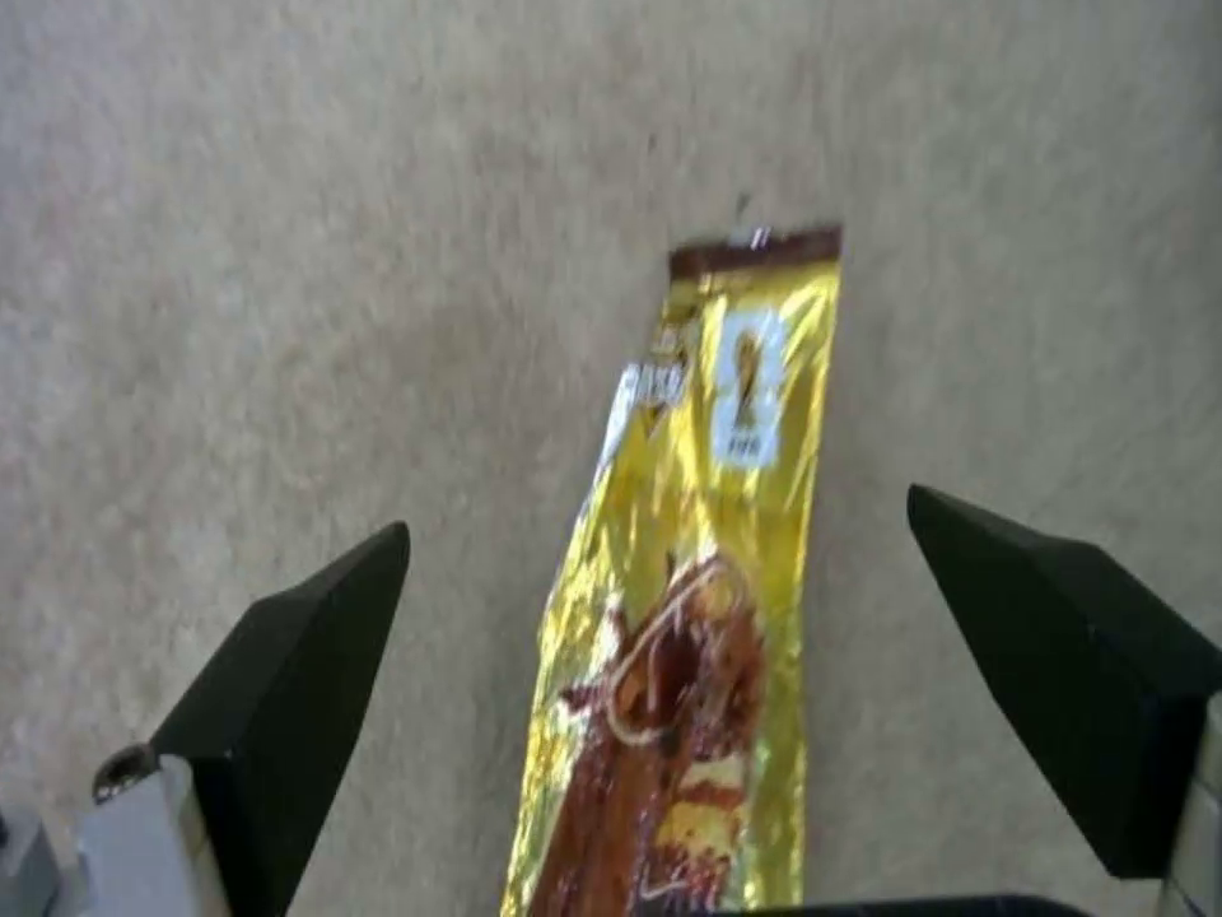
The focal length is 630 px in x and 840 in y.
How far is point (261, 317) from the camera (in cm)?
18.8
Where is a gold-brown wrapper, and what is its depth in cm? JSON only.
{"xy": [698, 504], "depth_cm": 15.3}
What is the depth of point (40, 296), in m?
0.195
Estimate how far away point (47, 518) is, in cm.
17.9
